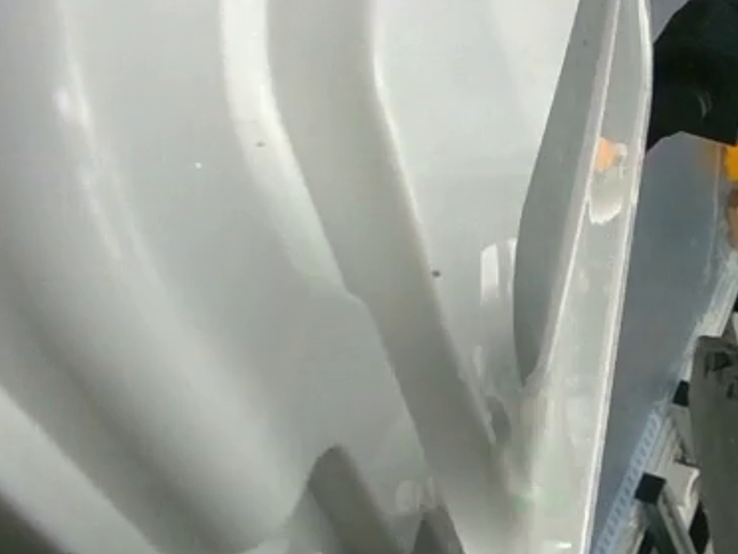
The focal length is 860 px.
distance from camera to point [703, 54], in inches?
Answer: around 18.2in
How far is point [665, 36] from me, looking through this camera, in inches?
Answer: around 18.9in
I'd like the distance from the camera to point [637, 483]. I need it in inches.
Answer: around 33.4in
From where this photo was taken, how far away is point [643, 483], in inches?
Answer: around 33.5in
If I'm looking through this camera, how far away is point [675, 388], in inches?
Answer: around 35.0in
